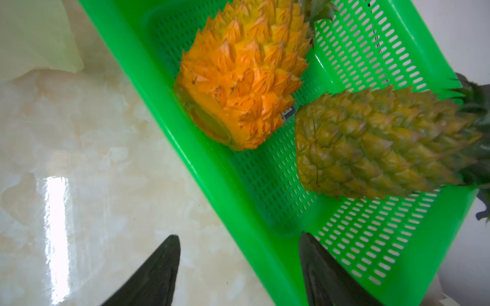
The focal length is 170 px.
**sideways offset the green perforated basket near (x=388, y=240) vs gripper**
right 139mm

**how to center the jaws on the pineapple near (x=244, y=64)? left or right, up or down, how much**
right 2mm; up 82mm

**What's the range from the camera to the pineapple near (x=244, y=64)?**
123mm

**What's the distance from my viewpoint to the green perforated basket near (x=388, y=240)?**
160mm

